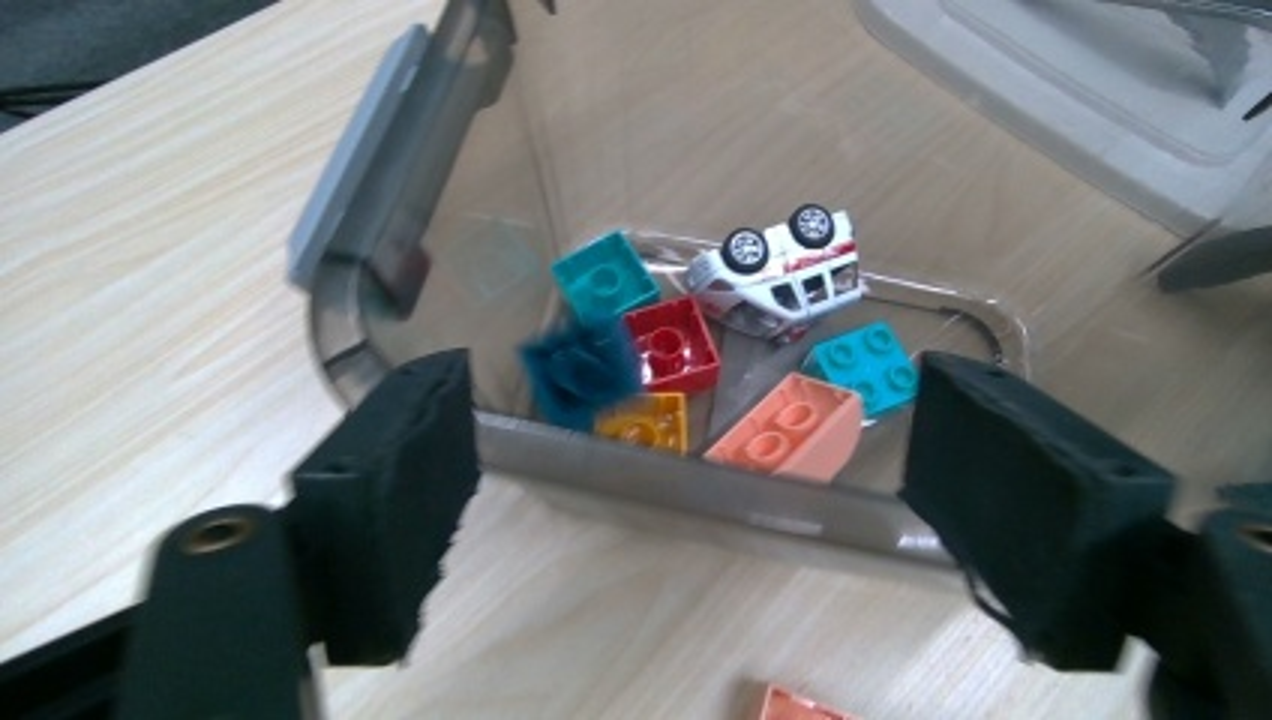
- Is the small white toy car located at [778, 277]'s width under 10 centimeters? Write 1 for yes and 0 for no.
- 1
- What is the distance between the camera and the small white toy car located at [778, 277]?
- 23.5 centimeters
